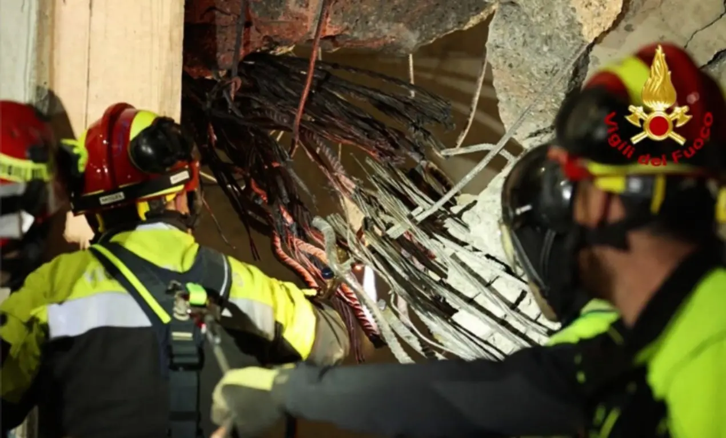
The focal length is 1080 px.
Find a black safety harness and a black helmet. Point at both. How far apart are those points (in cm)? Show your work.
Black safety harness: pixel (174, 327), depth: about 204.1 cm
Black helmet: pixel (540, 231), depth: about 195.6 cm
Difference in the image plane: about 70.4 cm
Depth difference = 204.1 - 195.6 = 8.5 cm
Total distance = sqrt(difference in the image plane^2 + depth difference^2) = sqrt(70.4^2 + 8.5^2) = 70.9 cm
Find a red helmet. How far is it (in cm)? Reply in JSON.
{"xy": [131, 161], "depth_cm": 215.0}
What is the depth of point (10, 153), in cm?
198.7
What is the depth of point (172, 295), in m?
2.07
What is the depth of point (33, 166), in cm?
200.2
